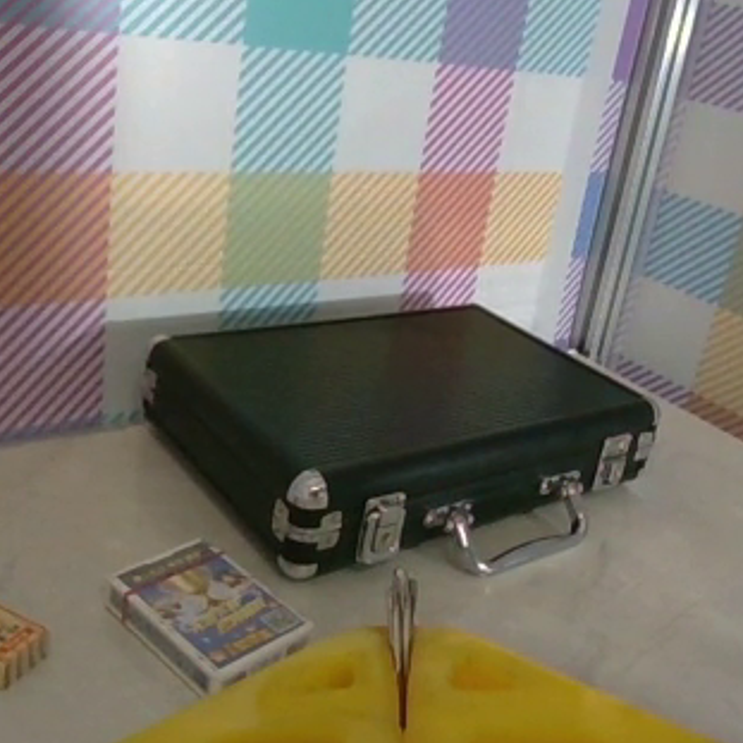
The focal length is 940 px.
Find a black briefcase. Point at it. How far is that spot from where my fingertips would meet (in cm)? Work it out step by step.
Where the fingertips would meet: at (402, 685), depth ≈ 9.3 cm
Black briefcase: at (357, 440), depth ≈ 52.6 cm
Ahead = object depth - fingertip depth = 52.6 - 9.3 = 43.3 cm
Right of the fingertips ≈ -2.2 cm
Down from the fingertips ≈ 2.6 cm
Total distance = √(ahead² + right² + down²) = √(43.3² + (-2.2)² + 2.6²) = 43.4 cm
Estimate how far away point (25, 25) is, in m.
0.545
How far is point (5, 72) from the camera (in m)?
0.548
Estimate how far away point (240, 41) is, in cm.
63.2
